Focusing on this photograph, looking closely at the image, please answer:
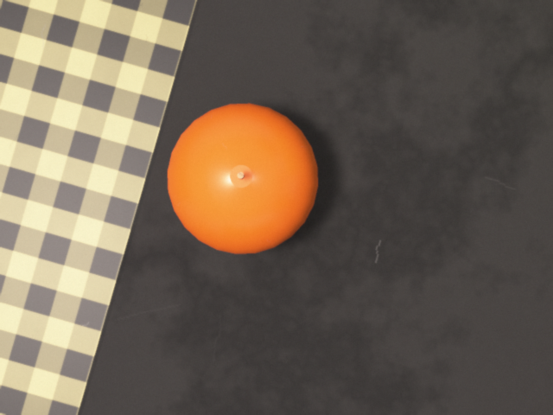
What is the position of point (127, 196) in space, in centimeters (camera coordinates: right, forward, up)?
(-13.4, 124.2, 1.0)

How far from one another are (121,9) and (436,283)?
707 millimetres

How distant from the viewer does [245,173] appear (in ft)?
1.791

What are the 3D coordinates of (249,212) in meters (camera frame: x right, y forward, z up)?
(-0.011, 0.548, -0.002)

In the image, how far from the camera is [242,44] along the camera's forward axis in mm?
604

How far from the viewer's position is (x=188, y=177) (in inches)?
21.76

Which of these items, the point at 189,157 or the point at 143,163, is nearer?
the point at 189,157

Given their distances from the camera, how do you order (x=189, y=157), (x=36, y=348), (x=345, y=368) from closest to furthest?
1. (x=189, y=157)
2. (x=345, y=368)
3. (x=36, y=348)

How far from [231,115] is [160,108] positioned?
69.4 cm

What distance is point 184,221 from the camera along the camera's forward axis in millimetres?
565

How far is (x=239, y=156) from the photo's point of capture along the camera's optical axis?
547 millimetres

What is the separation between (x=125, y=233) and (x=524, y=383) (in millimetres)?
686

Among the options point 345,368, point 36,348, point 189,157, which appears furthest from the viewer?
point 36,348

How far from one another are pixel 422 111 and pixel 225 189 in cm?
10.8

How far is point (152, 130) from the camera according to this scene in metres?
1.243

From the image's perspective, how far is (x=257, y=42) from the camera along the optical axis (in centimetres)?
60.5

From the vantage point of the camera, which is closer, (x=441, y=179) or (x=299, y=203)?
(x=299, y=203)

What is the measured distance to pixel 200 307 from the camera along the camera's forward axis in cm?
60.3

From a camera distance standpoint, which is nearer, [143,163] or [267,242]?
[267,242]

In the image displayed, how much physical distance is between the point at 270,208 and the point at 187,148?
0.042 meters

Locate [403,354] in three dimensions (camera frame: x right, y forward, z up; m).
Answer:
(0.055, 0.602, -0.064)

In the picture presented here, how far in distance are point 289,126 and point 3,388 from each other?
747 mm

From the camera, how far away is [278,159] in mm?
549
